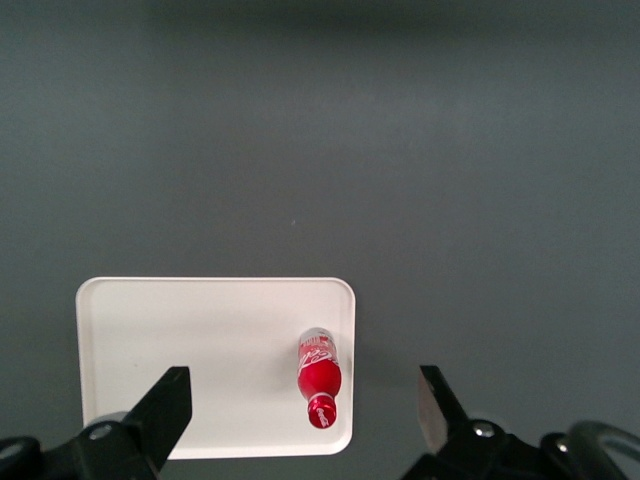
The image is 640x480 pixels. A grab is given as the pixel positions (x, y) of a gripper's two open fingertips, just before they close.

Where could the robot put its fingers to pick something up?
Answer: [[293, 406], [343, 386]]

